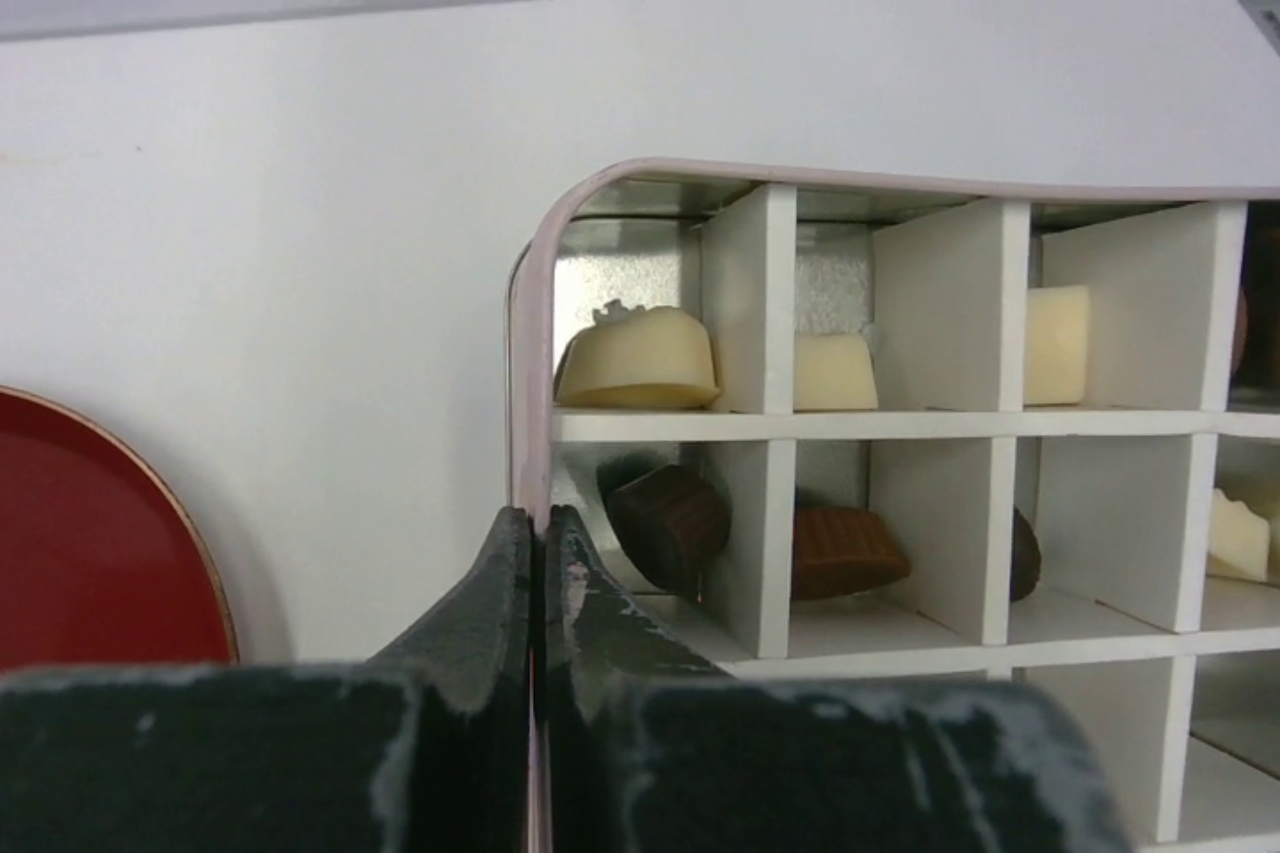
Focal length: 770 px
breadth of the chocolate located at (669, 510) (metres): 0.02
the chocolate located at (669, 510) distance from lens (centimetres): 16
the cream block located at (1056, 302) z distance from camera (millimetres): 169
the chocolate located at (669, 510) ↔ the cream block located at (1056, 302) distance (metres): 0.10
